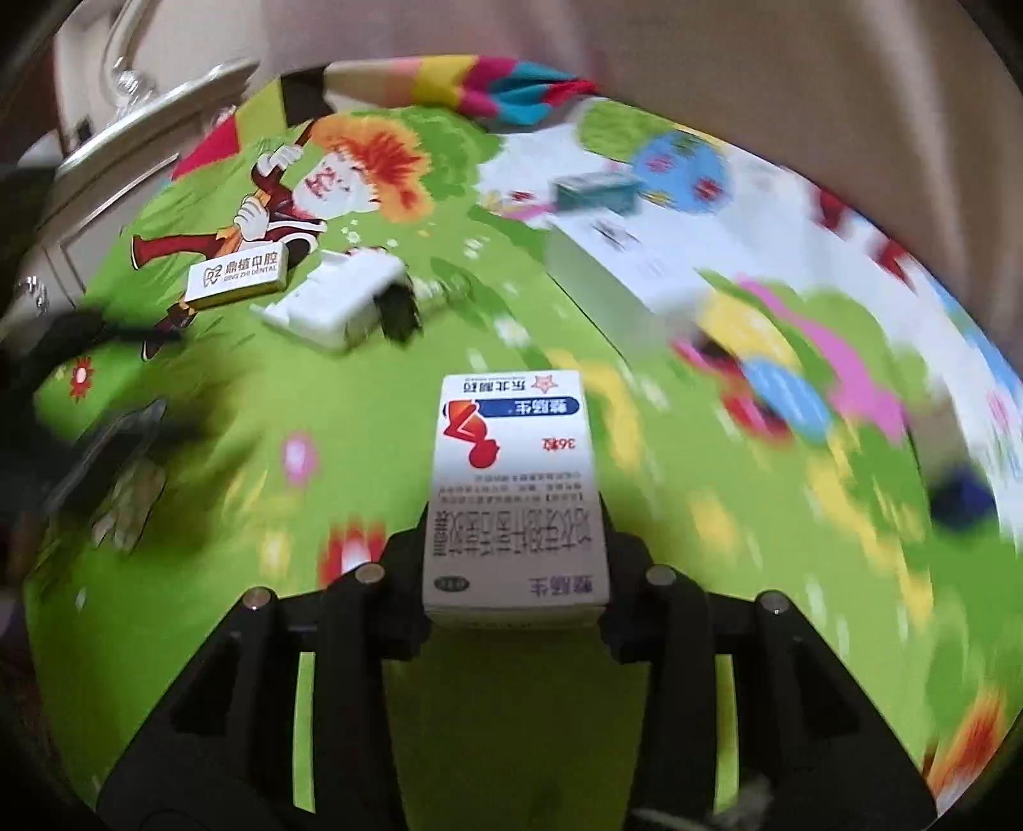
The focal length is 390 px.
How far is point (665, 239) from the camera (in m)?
0.256
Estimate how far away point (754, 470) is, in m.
0.137
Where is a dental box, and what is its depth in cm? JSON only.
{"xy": [236, 279], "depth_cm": 19.9}
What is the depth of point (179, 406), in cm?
15.6
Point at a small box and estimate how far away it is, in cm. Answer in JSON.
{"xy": [598, 190], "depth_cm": 24.8}
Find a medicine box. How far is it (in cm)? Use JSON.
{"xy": [515, 493], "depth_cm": 8.8}
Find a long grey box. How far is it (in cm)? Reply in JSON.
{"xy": [613, 281], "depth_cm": 16.1}
